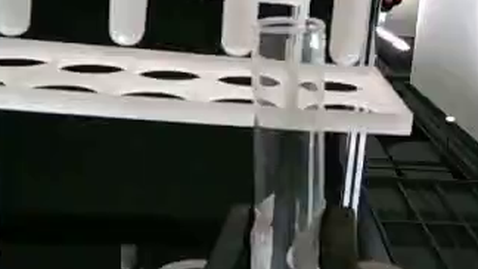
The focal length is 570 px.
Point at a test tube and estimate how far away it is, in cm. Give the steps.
Position in the image: (289, 43)
Endpoints: (256, 207), (324, 208)
Apparent span = √((324 − 256)² + (208 − 207)²) = 68 px
Actual span ≈ 1.6 cm
Distance = focal length × actual span ÷ apparent span = 570 × 1.6 ÷ 68 = 13.4 cm
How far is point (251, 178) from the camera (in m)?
1.45
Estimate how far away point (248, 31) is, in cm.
14.8
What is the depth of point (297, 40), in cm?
13.4
